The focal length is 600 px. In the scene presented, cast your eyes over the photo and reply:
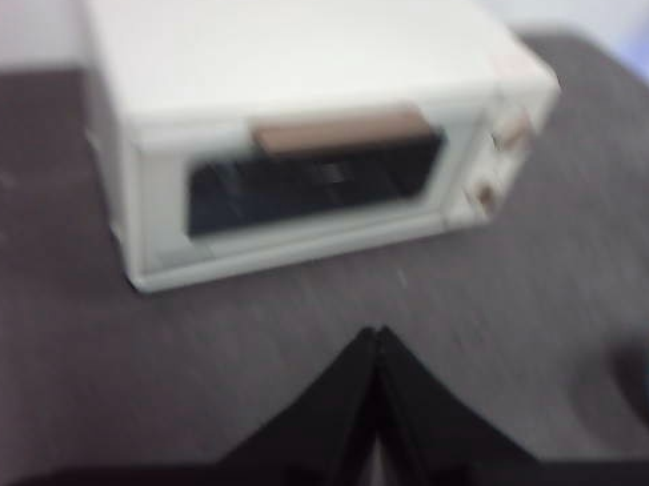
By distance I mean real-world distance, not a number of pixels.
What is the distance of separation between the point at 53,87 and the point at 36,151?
11.1 centimetres

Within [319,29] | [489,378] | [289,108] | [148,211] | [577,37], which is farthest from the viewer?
[577,37]

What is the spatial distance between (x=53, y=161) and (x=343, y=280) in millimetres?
311

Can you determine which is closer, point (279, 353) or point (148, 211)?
point (148, 211)

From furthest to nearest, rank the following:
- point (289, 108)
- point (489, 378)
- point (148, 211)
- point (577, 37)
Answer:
point (577, 37), point (489, 378), point (148, 211), point (289, 108)

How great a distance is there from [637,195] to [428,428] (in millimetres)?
780

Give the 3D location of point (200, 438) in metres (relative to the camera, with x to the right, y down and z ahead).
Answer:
(-0.090, 0.143, 0.458)

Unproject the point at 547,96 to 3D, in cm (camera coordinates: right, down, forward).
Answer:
(19.6, -13.0, 51.8)

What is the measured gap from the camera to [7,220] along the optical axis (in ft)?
1.858

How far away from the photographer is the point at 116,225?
1.678 feet

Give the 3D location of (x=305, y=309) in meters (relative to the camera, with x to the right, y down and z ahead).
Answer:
(-0.017, 0.060, 0.550)

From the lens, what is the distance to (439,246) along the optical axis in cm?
63.3

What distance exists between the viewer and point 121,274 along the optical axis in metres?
0.546

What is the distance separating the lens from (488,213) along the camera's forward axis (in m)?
0.628

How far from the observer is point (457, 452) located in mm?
80

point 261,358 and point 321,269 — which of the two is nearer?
point 261,358

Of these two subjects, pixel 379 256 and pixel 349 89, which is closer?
pixel 349 89

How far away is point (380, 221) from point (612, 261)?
0.285 metres

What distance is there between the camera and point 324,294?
565 mm

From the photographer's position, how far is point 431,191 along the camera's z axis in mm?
575

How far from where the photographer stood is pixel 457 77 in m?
0.482

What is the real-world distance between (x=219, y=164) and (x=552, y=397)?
0.350 metres

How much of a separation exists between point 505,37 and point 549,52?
0.511m
